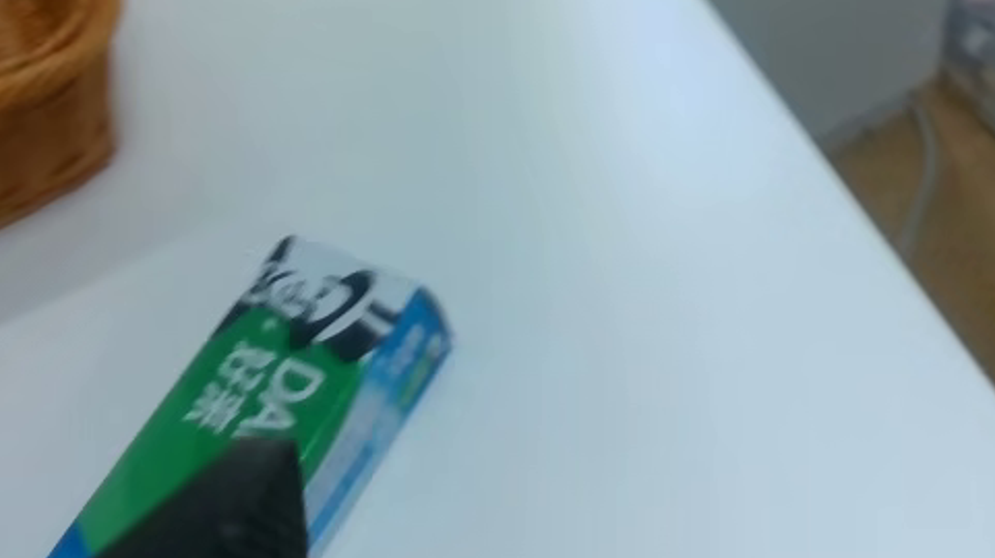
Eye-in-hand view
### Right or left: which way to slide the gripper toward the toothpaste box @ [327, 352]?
left

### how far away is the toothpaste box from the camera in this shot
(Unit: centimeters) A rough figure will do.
43

